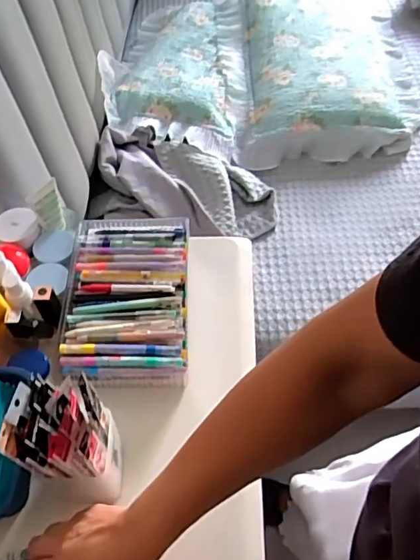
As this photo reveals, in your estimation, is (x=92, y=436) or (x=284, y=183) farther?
(x=284, y=183)

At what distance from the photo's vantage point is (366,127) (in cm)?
126.3

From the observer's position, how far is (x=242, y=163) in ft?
4.12

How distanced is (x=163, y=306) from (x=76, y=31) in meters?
0.77

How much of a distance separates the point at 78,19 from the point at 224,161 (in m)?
0.44

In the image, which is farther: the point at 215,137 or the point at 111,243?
the point at 215,137

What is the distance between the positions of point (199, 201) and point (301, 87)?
0.43m

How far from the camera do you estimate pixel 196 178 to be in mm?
1133

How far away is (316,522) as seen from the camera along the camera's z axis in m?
0.71

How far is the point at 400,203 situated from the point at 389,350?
95.1 centimetres

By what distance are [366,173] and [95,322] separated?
867mm

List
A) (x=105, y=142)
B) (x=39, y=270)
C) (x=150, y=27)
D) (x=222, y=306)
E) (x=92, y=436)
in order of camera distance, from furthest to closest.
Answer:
(x=150, y=27), (x=105, y=142), (x=222, y=306), (x=39, y=270), (x=92, y=436)

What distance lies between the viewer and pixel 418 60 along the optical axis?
1.47 meters

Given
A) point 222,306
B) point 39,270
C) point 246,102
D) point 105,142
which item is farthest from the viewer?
point 246,102

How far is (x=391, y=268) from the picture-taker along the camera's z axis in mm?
333

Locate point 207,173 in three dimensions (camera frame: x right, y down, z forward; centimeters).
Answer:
(-0.7, -23.5, 114.4)

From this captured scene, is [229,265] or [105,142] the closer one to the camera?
[229,265]

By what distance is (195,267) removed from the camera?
2.553ft

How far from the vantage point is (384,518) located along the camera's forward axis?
43.1 centimetres

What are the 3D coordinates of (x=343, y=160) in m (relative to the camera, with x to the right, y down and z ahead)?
(0.321, -0.288, 1.285)

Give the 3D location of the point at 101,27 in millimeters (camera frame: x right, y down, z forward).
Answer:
(-278, -644, 1322)

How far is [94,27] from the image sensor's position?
1.27 m

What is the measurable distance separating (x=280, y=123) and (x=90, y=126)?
0.45 m
